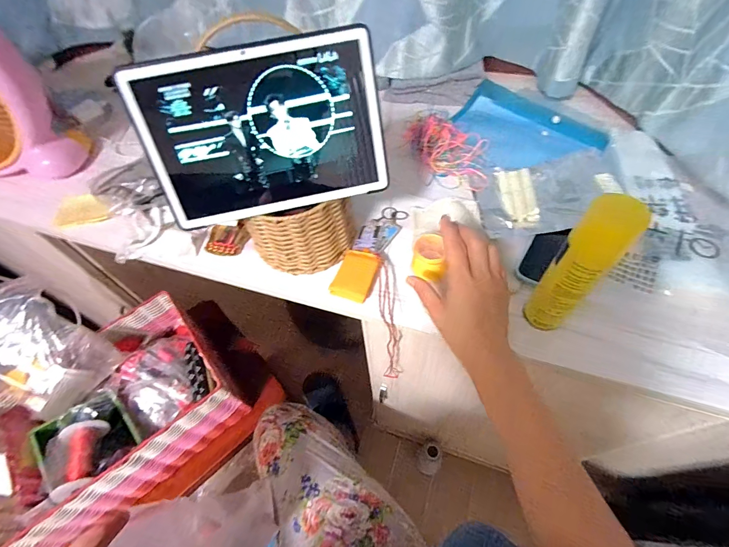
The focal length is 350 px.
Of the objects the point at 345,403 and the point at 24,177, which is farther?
the point at 345,403

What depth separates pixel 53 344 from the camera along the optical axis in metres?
0.596

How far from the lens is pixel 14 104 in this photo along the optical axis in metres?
0.529

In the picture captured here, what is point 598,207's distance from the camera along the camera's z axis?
0.293 metres

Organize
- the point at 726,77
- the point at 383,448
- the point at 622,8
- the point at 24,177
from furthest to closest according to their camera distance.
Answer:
the point at 383,448 → the point at 24,177 → the point at 622,8 → the point at 726,77

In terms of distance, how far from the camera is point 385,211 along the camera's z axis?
1.759ft

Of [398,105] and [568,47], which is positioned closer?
[568,47]

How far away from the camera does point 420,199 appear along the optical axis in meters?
0.547

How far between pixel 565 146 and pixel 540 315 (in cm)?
33.5

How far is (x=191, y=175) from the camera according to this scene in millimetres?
366

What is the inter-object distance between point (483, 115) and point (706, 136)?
31.5 centimetres

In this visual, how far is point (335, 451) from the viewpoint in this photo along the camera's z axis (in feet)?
1.890

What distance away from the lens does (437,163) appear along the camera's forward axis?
22.82 inches

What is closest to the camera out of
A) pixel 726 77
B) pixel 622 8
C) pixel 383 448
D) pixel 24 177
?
pixel 726 77

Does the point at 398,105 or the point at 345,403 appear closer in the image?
the point at 398,105

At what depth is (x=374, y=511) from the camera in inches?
20.55

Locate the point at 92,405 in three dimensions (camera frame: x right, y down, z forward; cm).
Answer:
(-49.7, 24.1, 63.9)

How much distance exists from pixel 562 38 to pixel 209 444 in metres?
0.964

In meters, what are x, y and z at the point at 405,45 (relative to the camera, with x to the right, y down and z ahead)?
(0.078, -0.432, 0.661)

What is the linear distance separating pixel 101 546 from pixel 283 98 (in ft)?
1.456

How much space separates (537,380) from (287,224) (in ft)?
1.148

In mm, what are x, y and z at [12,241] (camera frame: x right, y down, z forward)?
(-794, -72, 788)

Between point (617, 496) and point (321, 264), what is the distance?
0.746 meters
